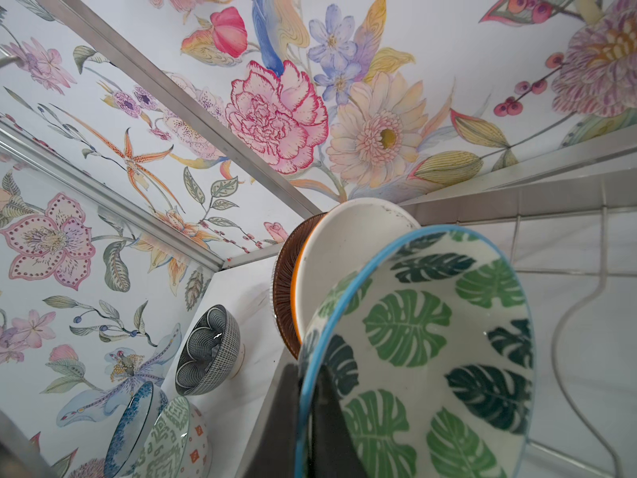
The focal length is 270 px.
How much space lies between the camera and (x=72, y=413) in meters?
0.479

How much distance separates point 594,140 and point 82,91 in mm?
594

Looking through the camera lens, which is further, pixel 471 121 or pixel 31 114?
pixel 31 114

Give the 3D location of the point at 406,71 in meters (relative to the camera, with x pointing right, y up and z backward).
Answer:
(0.080, 0.145, -0.244)

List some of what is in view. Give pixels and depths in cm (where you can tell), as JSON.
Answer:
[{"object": "white-and-orange bowl", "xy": [343, 256]}, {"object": "green leaf bowl", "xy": [426, 351], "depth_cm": 15.6}]

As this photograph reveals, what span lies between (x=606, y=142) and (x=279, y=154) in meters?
0.317

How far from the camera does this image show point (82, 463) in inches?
18.87

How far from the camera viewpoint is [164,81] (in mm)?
181

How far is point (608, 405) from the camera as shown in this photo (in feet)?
0.496

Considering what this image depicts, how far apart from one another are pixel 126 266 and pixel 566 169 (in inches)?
28.77

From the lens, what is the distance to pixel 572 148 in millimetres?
243

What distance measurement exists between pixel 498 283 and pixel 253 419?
0.306 m

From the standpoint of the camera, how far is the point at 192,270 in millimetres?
672

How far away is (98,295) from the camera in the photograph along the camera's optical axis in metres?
0.530

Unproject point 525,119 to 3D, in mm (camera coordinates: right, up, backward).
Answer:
(186, 102, -249)

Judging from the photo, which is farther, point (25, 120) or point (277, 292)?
point (25, 120)

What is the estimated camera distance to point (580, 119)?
0.237 meters
